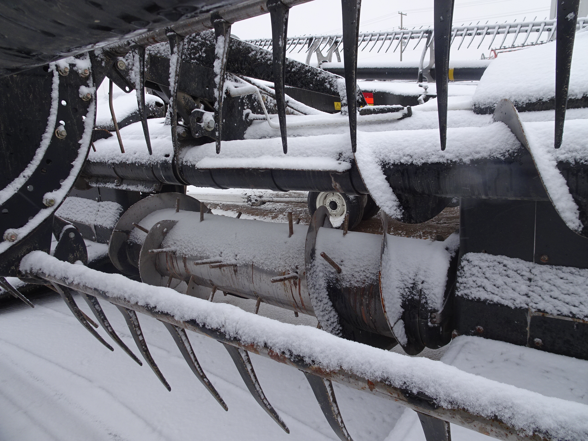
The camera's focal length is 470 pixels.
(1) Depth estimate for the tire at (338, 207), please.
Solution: 4.49 m
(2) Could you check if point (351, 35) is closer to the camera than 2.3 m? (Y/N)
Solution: Y
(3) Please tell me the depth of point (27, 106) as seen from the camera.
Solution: 2.96 m
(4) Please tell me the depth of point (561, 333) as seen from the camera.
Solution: 2.25 m
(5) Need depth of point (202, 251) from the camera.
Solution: 3.53 m
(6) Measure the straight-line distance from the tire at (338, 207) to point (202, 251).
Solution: 1.52 m
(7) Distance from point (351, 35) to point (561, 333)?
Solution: 1.71 m
